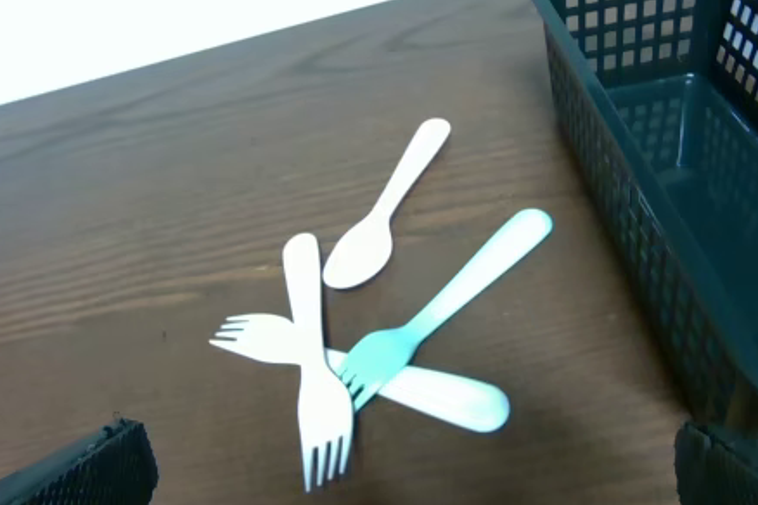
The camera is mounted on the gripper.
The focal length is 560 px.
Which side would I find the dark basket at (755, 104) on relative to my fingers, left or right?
Confirmed: right.
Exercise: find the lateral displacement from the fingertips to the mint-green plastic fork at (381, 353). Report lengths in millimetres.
For the mint-green plastic fork at (381, 353): 11 mm left.
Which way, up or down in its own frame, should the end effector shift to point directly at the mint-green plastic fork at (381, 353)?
In the gripper's own frame, the vertical direction toward the mint-green plastic fork at (381, 353) is down.
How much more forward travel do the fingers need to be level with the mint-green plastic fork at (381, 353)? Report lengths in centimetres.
Approx. 14.1 cm.
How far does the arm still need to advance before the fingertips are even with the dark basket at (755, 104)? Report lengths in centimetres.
That'd be 25.6 cm.
